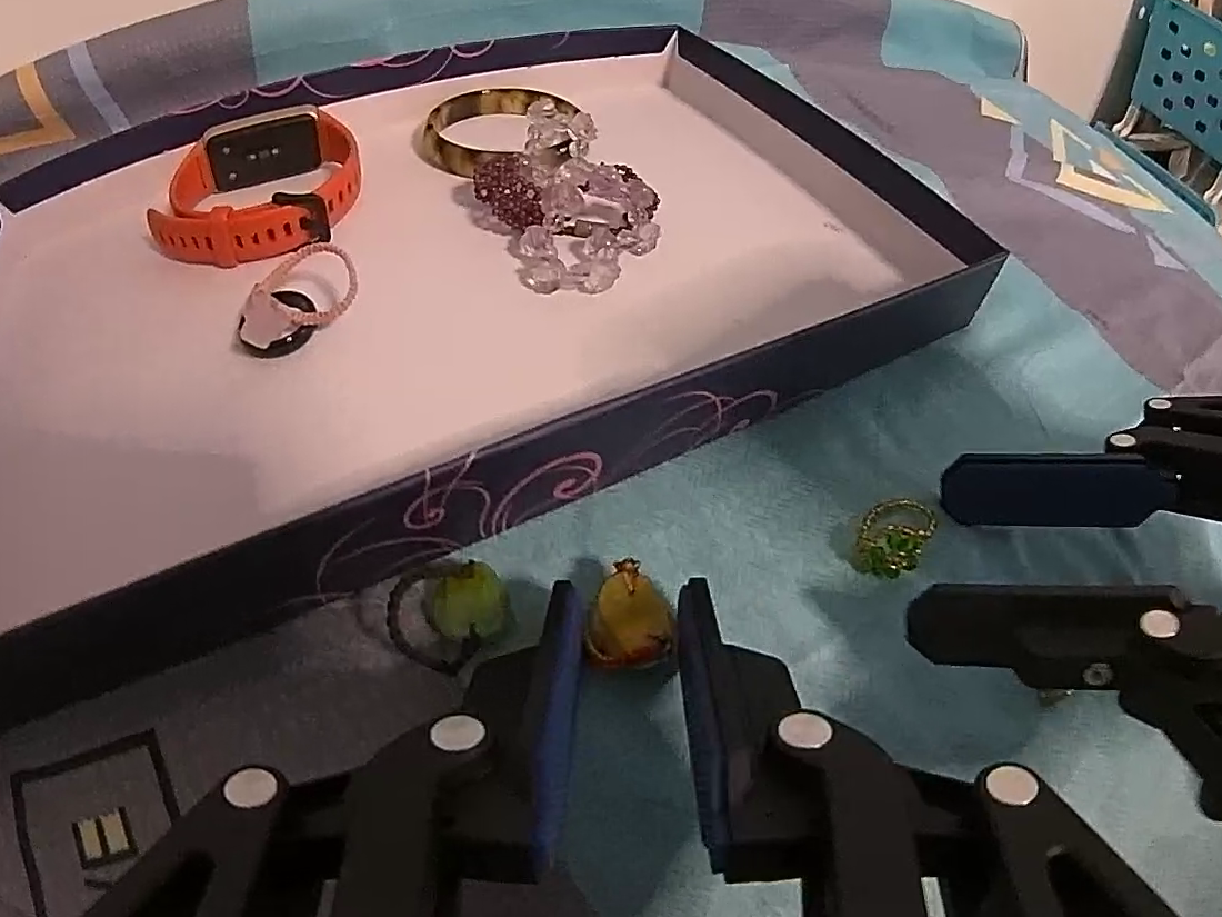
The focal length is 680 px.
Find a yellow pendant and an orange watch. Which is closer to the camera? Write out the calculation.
Yellow pendant: pixel (628, 623), depth ≈ 12.3 cm
Orange watch: pixel (294, 140), depth ≈ 20.1 cm
Depths: 12.3 < 20.1
Answer: yellow pendant
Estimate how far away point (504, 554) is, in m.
0.14
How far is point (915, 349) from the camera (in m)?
0.19
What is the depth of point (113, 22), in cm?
21.4
